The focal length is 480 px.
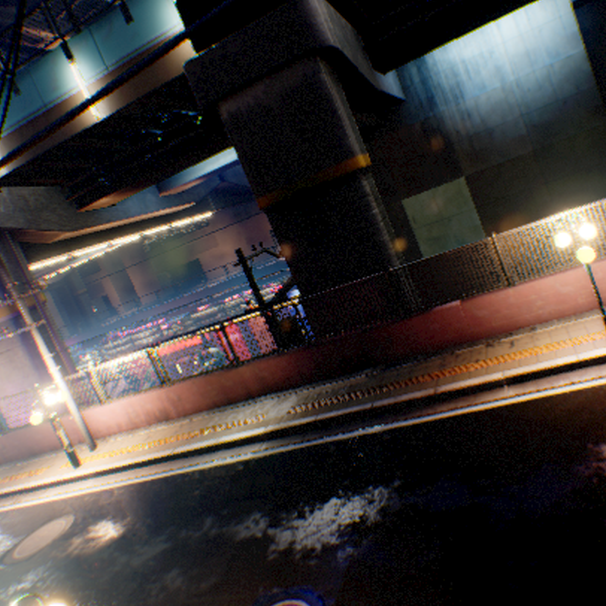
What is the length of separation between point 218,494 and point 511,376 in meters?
6.15

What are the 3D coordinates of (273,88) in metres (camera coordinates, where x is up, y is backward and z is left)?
(5.72, -12.23, 0.75)

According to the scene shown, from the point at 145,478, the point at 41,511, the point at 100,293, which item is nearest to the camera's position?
the point at 145,478

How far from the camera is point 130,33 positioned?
1397 cm

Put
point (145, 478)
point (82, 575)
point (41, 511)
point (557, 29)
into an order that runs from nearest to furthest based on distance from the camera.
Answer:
point (82, 575), point (145, 478), point (41, 511), point (557, 29)

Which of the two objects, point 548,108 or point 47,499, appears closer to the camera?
point 47,499

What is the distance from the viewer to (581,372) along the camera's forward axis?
8.29 metres

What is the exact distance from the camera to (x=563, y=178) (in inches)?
731

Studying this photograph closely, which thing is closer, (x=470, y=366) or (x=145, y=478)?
(x=470, y=366)

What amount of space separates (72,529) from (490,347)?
9.99 meters

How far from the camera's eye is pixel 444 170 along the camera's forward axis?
20.2m

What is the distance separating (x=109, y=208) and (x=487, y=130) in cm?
1739

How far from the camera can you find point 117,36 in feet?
46.4

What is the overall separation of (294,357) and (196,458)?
10.8 ft

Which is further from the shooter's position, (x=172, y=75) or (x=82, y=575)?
(x=172, y=75)

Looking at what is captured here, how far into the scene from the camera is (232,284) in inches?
1596

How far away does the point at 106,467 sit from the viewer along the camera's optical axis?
542 inches

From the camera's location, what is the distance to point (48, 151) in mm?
16566

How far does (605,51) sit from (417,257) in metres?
12.0

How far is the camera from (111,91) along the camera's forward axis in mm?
2373

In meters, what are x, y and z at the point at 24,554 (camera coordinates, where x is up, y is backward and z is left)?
(-5.22, -11.53, 5.82)

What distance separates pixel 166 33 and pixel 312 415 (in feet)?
37.6

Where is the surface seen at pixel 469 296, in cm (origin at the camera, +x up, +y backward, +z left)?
(19, -1057, -380)
